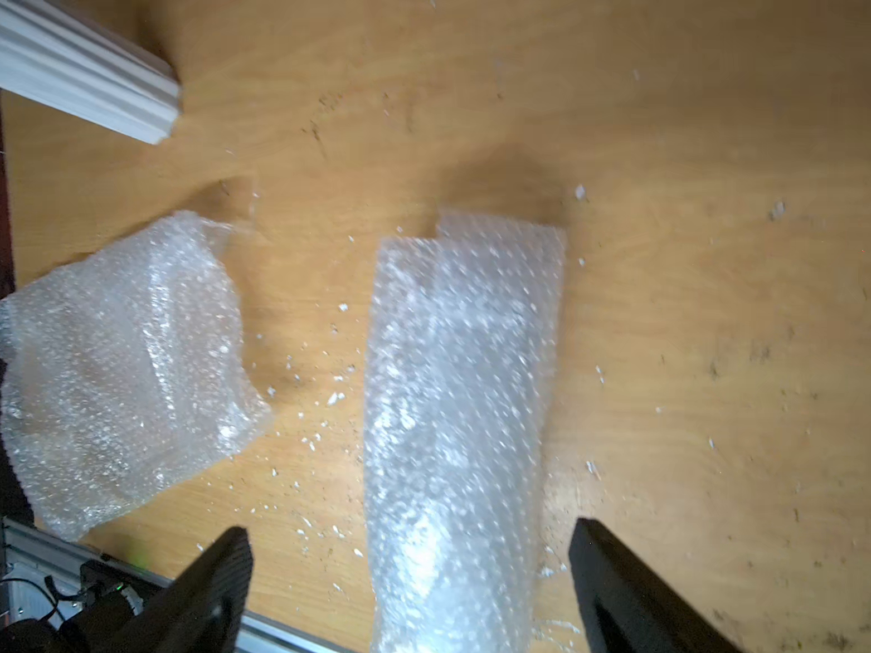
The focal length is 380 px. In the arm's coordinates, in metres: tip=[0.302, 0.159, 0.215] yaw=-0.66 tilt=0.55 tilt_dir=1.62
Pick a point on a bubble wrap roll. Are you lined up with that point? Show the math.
Bubble wrap roll: pixel (467, 291)
Where the gripper would land: (484, 423)
Gap right in the picture ≈ -0.011 m
Gap up in the picture ≈ 0.066 m
Picture right, in the arm's axes = (cos(yaw), sin(yaw)) = (cos(-0.66), sin(-0.66)) = (0.790, -0.613)
Picture up, in the arm's axes = (-sin(yaw), cos(yaw)) = (0.613, 0.790)
Move = gap right × picture right + gap up × picture up = -0.011 × (0.790, -0.613) + 0.066 × (0.613, 0.790) = (0.032, 0.059) m
Goal = tip + move = (0.302, 0.159) + (0.032, 0.059) = (0.334, 0.218) m
Length of the move = √(0.032² + 0.059²) = 0.067 m
Lined up (within 0.02 m)? 0.067 ≥ 0.02, so no
